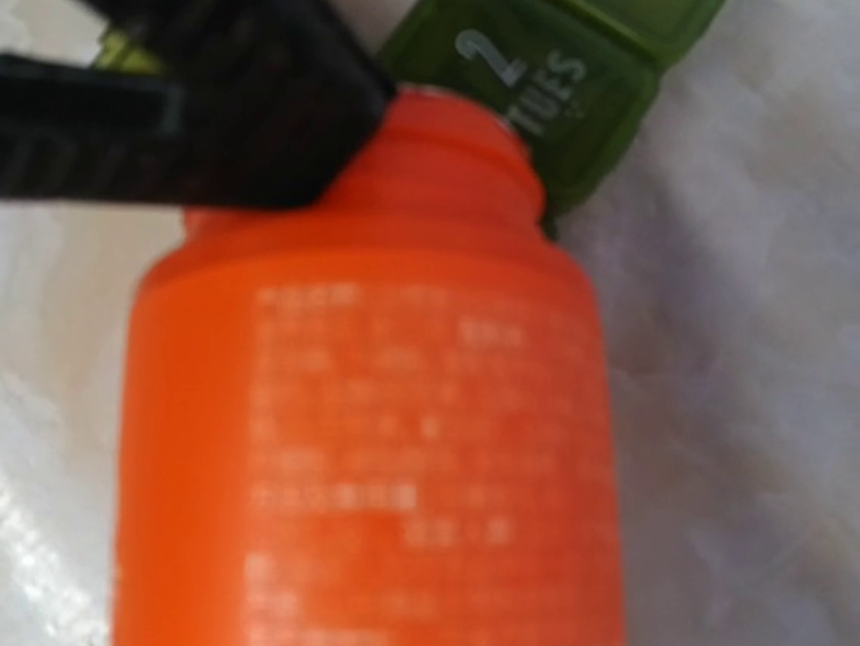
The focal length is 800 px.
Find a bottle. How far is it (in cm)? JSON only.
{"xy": [368, 452], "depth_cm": 5.8}
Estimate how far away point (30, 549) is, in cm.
13.8
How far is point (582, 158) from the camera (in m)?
0.117
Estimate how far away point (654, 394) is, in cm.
13.6
